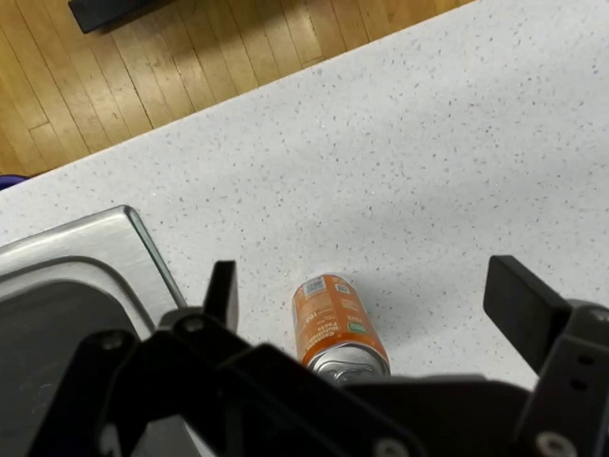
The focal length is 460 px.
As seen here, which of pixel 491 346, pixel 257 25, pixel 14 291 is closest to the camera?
pixel 14 291

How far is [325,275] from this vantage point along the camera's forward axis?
37.4 cm

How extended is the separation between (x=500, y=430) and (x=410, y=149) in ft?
0.958

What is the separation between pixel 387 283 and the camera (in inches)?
15.22

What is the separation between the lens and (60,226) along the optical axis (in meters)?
0.345

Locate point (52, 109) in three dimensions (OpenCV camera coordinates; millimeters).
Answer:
(-633, -299, 1123)

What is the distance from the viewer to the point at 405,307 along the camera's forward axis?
1.294ft

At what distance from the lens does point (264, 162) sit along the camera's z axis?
1.142 feet

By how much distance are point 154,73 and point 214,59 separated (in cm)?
15.4

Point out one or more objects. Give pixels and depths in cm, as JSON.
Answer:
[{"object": "can", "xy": [330, 314], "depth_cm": 30.9}]

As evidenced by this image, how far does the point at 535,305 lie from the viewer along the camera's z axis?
13.3 cm

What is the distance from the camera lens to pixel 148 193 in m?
0.345

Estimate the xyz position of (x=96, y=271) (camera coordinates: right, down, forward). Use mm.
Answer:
(-166, 35, 361)

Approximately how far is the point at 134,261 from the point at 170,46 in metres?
0.910

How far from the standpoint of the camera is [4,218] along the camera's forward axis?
13.35 inches

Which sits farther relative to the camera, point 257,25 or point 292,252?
point 257,25

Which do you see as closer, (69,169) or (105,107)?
(69,169)

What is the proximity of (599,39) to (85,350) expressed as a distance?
396mm
